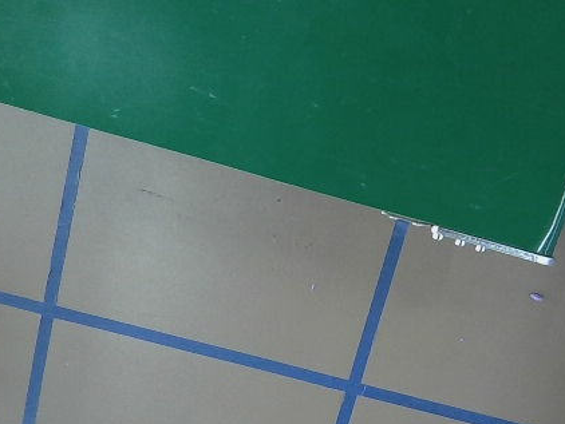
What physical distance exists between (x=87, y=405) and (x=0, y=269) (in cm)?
12.7

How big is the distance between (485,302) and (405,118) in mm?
171

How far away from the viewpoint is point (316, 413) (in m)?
0.487

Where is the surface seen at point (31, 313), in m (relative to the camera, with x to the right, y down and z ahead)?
(-0.195, 0.080, 0.497)

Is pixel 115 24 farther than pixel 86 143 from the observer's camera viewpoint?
No

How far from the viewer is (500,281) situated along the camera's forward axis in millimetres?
454

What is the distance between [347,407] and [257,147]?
0.228 m

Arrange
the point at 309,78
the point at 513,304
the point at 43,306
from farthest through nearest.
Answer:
the point at 43,306, the point at 513,304, the point at 309,78

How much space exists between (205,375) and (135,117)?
215mm

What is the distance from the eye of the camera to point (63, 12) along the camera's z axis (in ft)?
1.265

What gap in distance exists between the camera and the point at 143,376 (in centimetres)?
49.6

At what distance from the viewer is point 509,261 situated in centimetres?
45.1

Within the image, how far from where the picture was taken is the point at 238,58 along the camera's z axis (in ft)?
1.243

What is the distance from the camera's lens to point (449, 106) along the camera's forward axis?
370mm

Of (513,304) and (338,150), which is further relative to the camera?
(513,304)

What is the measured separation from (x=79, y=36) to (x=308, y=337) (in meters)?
0.263

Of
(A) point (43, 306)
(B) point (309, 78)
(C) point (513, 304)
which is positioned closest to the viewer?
(B) point (309, 78)

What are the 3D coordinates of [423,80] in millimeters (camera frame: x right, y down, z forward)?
(85, -79, 370)

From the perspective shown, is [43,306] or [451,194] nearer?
[451,194]

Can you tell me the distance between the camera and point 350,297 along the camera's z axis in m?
0.468

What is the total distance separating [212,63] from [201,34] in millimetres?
18

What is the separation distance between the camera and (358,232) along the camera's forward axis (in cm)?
45.9

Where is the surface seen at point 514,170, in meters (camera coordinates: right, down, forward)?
(0.142, -0.026, 0.372)
